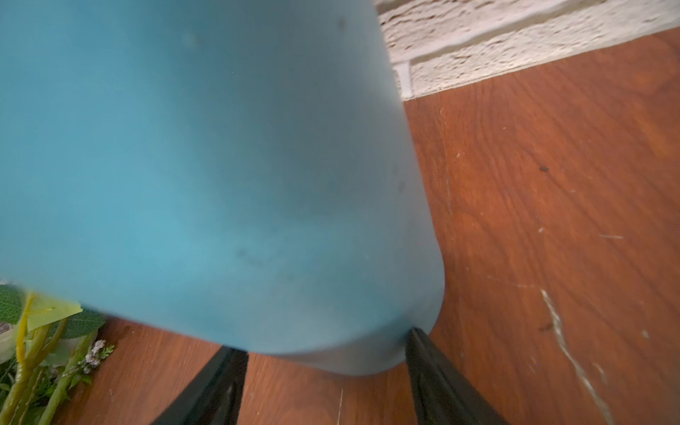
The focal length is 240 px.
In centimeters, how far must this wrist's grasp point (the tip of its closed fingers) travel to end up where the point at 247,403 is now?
9.4

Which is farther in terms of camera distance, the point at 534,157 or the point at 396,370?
the point at 534,157

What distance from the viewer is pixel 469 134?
0.570ft

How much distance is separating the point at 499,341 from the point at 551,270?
0.042 metres

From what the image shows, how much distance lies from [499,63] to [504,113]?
0.230 feet

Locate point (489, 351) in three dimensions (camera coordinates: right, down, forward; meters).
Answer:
(0.076, 0.063, 0.110)

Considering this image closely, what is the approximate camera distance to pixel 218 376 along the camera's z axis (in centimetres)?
6.9

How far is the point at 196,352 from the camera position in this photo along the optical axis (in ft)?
0.596

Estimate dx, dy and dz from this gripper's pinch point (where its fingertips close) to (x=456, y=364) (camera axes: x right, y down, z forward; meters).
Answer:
(0.063, 0.020, 0.019)

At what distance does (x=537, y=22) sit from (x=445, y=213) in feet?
0.533

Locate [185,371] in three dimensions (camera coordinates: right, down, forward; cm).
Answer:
(-10.4, 11.5, 17.8)

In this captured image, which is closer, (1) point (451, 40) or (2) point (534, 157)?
(2) point (534, 157)

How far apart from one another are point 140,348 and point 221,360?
201mm

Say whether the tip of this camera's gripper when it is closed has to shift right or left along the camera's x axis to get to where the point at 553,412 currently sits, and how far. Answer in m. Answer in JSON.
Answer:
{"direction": "right", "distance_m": 0.091}

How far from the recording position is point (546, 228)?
0.409 feet

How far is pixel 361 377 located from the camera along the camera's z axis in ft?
0.417

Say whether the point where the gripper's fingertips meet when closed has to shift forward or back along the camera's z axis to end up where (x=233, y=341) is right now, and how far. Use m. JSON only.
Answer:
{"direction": "back", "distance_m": 0.025}

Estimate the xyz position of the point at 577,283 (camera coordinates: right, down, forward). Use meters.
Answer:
(0.115, 0.033, 0.109)

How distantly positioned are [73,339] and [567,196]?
1.280ft

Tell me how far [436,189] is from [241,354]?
0.145m

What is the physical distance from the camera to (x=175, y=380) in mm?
178

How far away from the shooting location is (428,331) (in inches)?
4.58

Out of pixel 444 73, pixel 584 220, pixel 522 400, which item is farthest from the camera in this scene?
pixel 444 73

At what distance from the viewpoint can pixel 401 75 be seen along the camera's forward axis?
0.231 metres

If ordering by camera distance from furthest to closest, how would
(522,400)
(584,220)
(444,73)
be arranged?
(444,73), (584,220), (522,400)

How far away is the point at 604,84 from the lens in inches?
5.86
